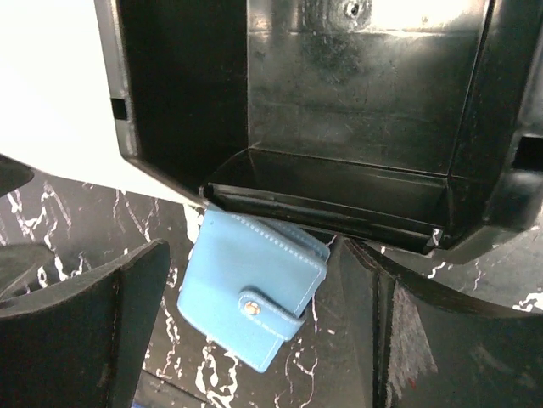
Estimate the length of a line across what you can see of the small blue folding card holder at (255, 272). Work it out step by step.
Actual span ≈ 7.7 cm
Opposite edges: (191, 257), (303, 312)
Apparent span = √((303 - 191)² + (312 - 257)²) = 125 px
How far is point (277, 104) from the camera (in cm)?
16.7
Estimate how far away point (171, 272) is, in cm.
25.1
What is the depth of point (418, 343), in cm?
7.5
